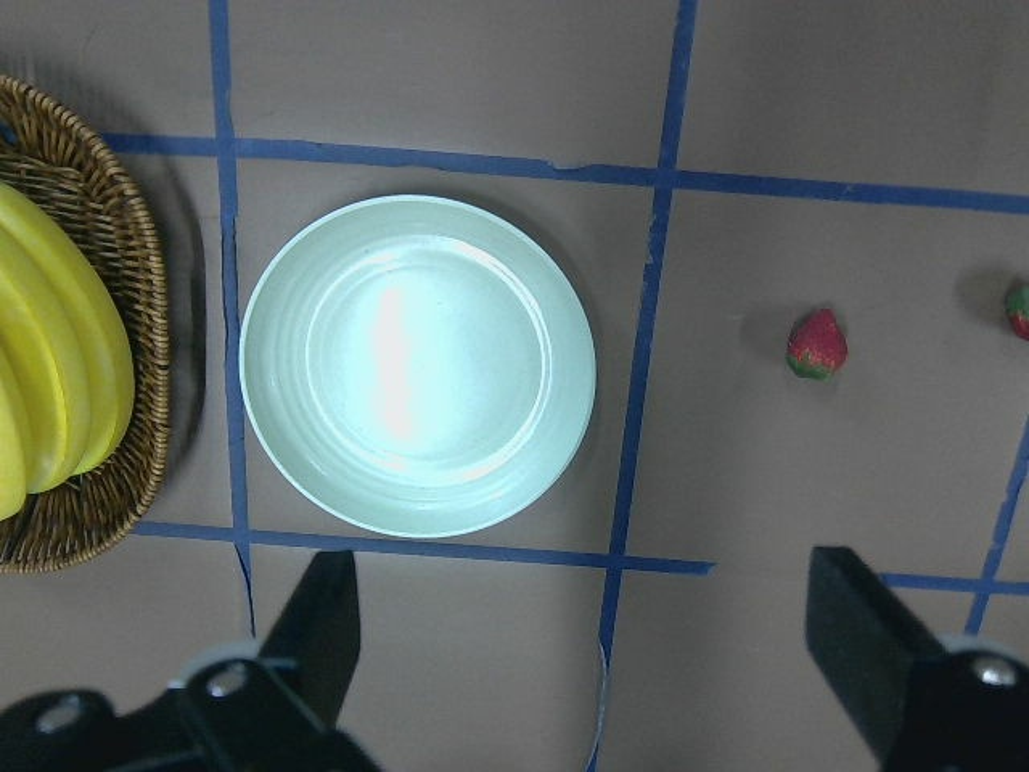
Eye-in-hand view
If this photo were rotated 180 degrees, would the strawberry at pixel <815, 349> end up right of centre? no
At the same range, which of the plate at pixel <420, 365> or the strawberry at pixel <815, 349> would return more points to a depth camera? the plate
